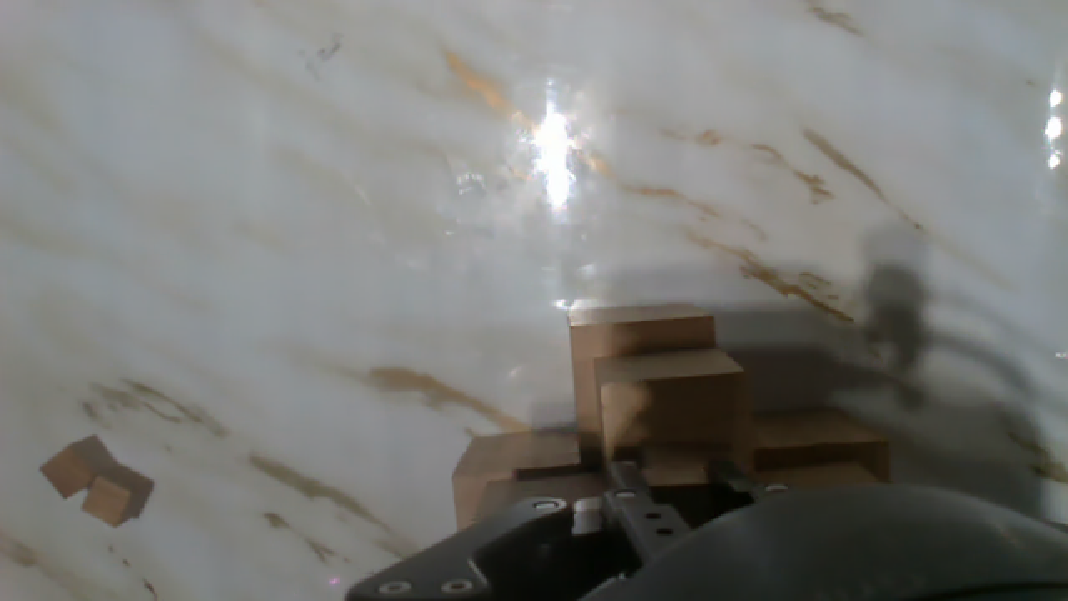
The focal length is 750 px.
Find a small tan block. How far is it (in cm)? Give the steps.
Pixel: (84, 459)
Edges: (65, 448), (91, 483)
Span in pixels = √((91 − 65)² + (483 − 448)²) = 44 px
Physical span ≈ 2.1 cm
Depth = focal length × physical span / span in pixels = 750 × 2.1 / 44 = 35.8 cm
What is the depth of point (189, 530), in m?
0.381
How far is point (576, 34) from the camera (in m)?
0.352
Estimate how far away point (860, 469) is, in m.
0.290
